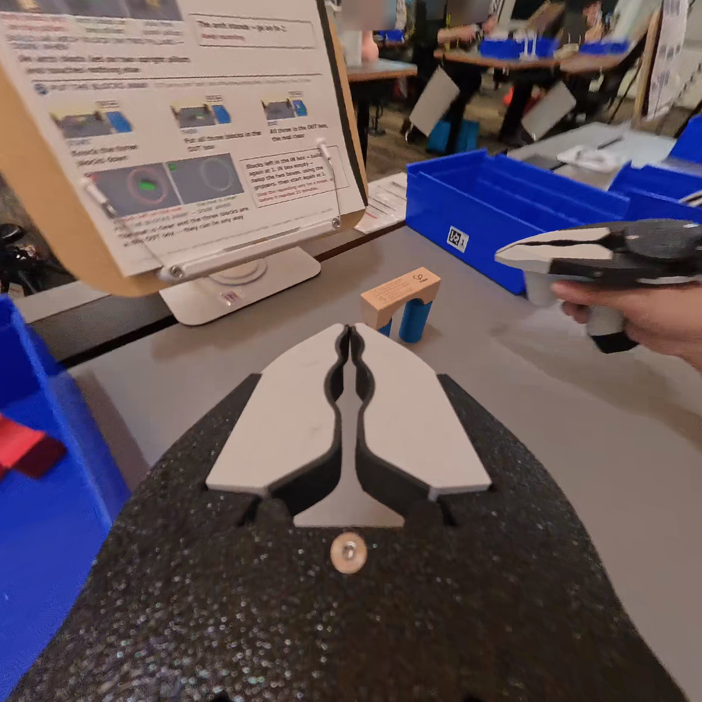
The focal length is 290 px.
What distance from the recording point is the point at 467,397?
3.38 inches

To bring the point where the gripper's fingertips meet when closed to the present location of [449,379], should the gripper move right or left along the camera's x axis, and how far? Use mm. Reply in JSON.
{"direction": "right", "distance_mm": 32}

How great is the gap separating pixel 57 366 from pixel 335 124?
0.392 m

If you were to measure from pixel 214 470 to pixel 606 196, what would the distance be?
2.114 feet

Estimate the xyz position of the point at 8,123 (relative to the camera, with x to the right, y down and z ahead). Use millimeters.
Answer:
(-254, -169, 218)

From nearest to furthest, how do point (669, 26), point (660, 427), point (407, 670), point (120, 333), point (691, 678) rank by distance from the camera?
point (407, 670), point (691, 678), point (660, 427), point (120, 333), point (669, 26)

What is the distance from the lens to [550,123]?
10.704 feet

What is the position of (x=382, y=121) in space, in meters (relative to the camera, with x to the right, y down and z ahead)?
(0.431, -3.134, 4.017)

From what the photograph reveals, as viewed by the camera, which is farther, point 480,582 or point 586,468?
point 586,468

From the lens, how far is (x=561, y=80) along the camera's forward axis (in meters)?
3.101

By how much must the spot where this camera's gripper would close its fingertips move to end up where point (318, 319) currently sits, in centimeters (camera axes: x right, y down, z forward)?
(-4.4, -3.3, 26.0)

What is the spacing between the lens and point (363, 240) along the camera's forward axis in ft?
1.802

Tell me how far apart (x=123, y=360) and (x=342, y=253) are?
35.6cm

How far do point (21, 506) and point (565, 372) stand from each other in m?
0.550

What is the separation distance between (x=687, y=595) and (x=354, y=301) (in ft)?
1.350

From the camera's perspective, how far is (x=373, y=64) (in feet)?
5.833

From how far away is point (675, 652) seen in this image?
0.200 metres

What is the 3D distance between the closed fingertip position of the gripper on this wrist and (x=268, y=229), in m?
0.243

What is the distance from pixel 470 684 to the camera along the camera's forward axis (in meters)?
0.037

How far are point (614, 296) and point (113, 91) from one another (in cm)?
45.5

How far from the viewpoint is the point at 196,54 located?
0.879 feet

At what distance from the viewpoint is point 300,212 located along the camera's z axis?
34.5cm

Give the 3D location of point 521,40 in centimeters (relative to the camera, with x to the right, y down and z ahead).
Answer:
(144.4, -263.0, 249.4)

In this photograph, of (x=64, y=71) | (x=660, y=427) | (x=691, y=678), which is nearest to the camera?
(x=691, y=678)

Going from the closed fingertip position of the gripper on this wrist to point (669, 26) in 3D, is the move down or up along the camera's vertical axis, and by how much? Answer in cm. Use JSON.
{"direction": "up", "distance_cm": 80.6}

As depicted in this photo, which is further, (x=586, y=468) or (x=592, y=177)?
(x=592, y=177)
